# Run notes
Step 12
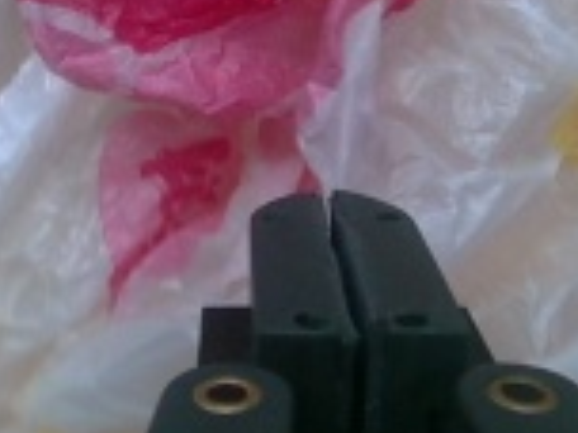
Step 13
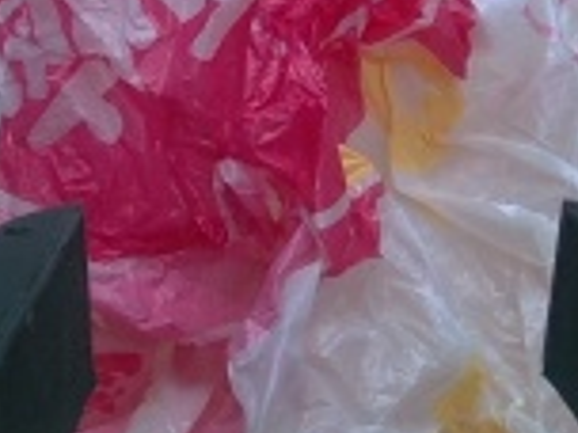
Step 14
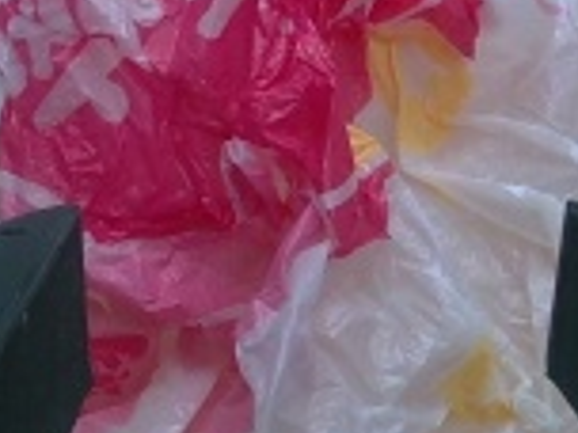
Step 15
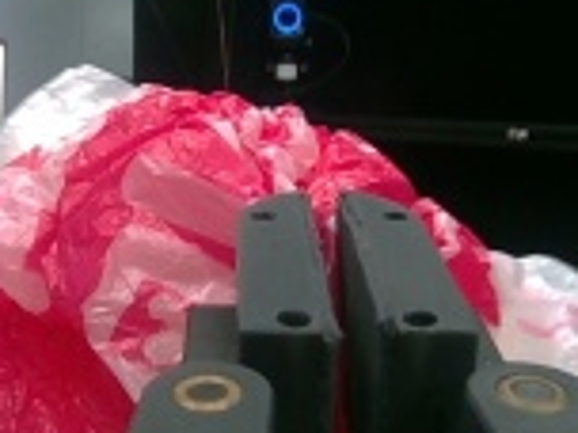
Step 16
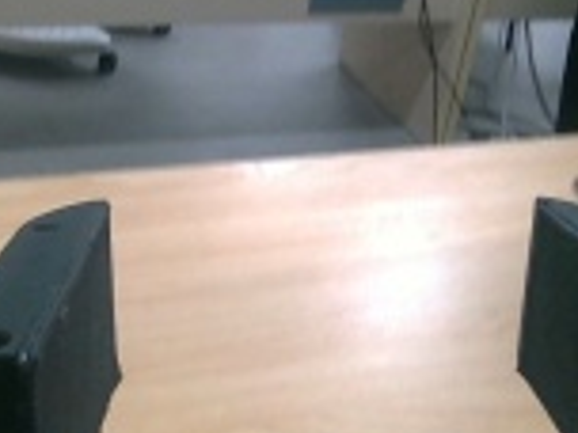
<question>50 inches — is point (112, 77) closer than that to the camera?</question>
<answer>No.</answer>
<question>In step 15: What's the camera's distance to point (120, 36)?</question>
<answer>207.8 inches.</answer>
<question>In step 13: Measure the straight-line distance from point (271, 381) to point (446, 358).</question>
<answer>1.4 inches.</answer>
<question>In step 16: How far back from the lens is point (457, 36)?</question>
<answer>69.0 inches.</answer>
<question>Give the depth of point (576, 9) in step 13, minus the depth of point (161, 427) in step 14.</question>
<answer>1.9 inches.</answer>
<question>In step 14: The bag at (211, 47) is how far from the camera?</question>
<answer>5.5 inches.</answer>
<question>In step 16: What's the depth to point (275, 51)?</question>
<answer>90.9 inches.</answer>
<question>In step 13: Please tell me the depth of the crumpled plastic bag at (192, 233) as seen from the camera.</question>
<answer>5.8 inches.</answer>
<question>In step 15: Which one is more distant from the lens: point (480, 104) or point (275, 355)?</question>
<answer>Point (480, 104).</answer>
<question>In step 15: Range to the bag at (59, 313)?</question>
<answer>5.4 inches.</answer>
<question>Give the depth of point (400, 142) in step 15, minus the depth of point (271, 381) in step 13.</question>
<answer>52.6 inches.</answer>
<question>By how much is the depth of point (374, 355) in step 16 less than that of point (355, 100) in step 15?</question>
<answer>45.4 inches.</answer>
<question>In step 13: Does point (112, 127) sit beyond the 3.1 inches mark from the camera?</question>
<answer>Yes.</answer>
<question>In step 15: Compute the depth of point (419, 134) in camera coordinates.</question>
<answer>55.8 inches.</answer>
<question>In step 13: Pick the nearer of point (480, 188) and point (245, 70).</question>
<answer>Point (245, 70).</answer>
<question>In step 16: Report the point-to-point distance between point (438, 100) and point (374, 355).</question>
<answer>58.1 inches.</answer>
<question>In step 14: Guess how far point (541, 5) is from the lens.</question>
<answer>7.2 inches.</answer>
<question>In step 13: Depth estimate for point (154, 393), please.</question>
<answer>6.2 inches.</answer>
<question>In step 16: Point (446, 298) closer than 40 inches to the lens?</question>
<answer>Yes.</answer>
